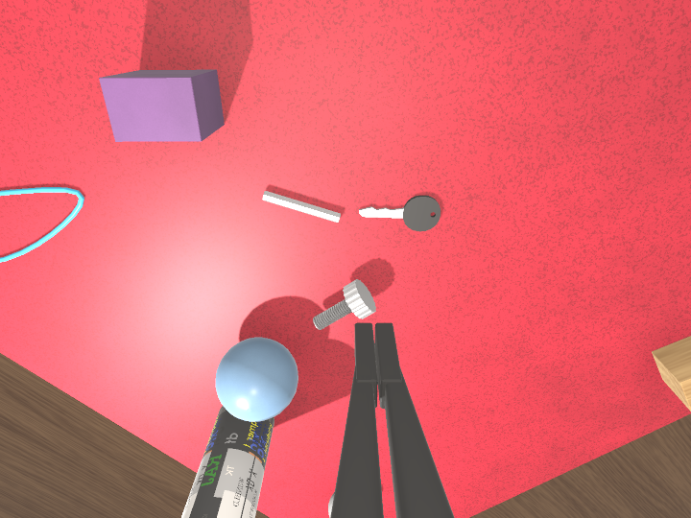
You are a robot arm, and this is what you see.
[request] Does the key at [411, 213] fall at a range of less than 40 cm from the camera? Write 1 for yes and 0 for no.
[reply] 1
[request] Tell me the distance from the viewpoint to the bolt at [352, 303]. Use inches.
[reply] 12.4 in
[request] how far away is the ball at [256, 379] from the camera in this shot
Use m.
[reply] 0.312 m
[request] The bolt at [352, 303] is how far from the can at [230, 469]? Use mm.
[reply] 161 mm
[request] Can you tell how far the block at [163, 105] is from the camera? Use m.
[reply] 0.230 m
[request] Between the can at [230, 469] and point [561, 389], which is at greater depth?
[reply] point [561, 389]
